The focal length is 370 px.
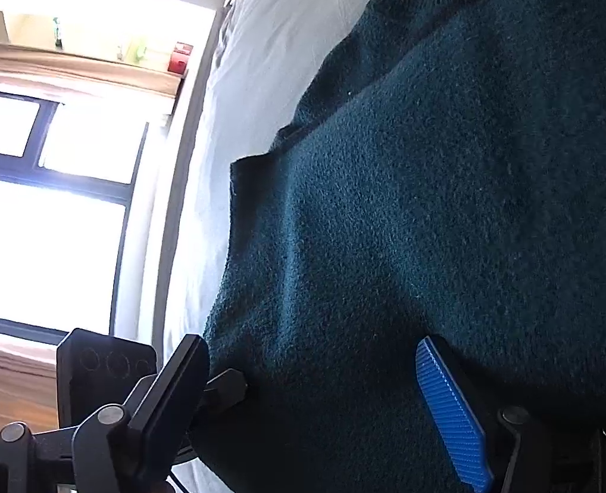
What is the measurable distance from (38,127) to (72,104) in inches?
17.23

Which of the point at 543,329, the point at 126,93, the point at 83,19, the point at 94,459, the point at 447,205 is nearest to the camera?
the point at 94,459

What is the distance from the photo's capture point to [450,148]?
0.111m

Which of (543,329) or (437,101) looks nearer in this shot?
(543,329)

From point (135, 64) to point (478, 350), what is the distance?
3170mm

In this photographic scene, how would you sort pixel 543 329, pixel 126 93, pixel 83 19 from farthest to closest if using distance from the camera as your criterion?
pixel 126 93
pixel 83 19
pixel 543 329

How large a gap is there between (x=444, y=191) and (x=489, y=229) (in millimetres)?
21

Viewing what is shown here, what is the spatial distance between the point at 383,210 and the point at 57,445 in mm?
127

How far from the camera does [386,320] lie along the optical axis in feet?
0.419

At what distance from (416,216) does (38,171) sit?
341.9 centimetres

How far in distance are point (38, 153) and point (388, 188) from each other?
3448 millimetres

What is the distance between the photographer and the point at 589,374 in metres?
0.068

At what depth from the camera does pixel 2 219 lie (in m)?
2.417

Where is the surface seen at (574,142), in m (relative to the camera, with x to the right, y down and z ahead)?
(0.072, -0.028, 0.077)

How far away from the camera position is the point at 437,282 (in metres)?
0.113

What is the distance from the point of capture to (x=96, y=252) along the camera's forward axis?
106.95 inches

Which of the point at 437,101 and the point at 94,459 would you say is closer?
the point at 94,459

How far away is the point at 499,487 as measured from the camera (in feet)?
0.193

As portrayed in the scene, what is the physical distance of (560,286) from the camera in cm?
7.9

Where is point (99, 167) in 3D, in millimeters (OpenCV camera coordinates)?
(-1725, -666, 2735)

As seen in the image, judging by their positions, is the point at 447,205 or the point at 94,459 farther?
the point at 447,205

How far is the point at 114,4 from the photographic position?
1.860 m

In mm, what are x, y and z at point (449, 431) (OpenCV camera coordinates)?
(39, 50, 85)
